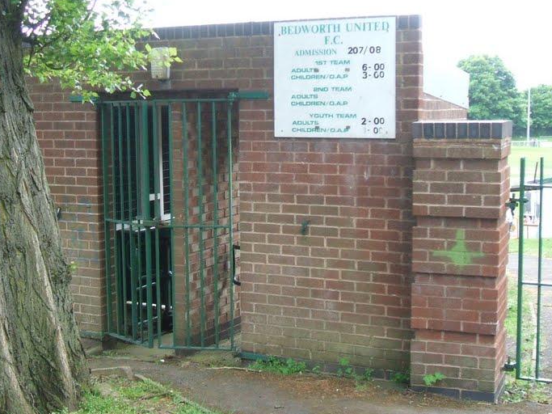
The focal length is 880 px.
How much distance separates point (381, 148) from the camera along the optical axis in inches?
272

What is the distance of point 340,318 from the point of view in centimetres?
719

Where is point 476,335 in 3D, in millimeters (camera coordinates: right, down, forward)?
(1481, 949, 6583)

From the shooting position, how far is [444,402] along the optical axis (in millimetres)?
6586

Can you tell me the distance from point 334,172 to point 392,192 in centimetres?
50

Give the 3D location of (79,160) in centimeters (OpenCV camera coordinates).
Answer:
(-184, -44, 814)

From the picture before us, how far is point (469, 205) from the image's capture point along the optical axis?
648 centimetres

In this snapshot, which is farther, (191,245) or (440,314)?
(191,245)

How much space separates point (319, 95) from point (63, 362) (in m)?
2.89

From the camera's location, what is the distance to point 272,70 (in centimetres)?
722

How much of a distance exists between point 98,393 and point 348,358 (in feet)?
6.86

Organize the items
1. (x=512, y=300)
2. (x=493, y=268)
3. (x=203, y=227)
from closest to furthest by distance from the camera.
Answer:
(x=493, y=268) → (x=203, y=227) → (x=512, y=300)

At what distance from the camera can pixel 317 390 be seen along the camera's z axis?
691 cm

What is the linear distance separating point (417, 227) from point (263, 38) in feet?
6.68

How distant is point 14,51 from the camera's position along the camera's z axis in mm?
5751

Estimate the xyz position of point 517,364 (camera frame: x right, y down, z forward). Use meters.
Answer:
(1.86, 1.21, 6.87)

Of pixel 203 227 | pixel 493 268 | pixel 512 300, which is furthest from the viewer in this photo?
pixel 512 300

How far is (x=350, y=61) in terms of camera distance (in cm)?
691

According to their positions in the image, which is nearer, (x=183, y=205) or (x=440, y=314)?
(x=440, y=314)

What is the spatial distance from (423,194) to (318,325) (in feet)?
4.89

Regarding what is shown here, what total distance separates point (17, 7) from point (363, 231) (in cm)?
313

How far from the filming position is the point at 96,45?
6111 millimetres

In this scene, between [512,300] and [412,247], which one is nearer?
[412,247]
